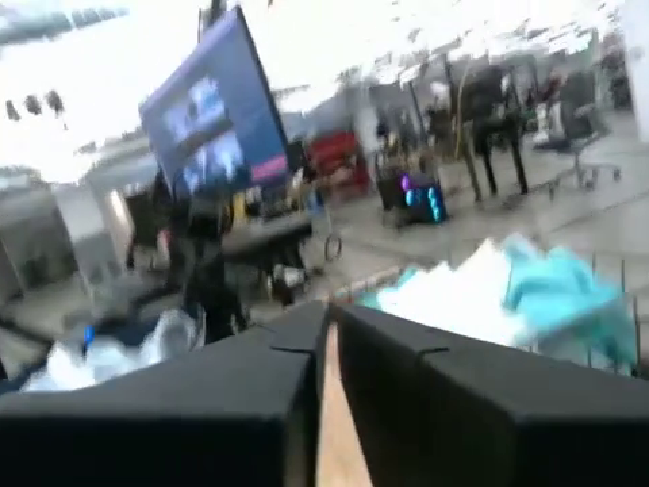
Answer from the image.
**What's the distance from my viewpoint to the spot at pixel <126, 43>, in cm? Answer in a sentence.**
The distance from the camera to the spot at pixel <126, 43> is 382 centimetres.

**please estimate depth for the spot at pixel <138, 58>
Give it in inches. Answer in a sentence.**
The distance from the camera to the spot at pixel <138, 58> is 153 inches.

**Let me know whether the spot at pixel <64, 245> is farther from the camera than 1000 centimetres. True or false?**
False.

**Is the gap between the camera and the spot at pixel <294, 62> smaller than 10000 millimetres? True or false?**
True.

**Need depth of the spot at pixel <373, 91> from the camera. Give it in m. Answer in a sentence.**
The estimated depth of the spot at pixel <373, 91> from the camera is 4.77 metres.

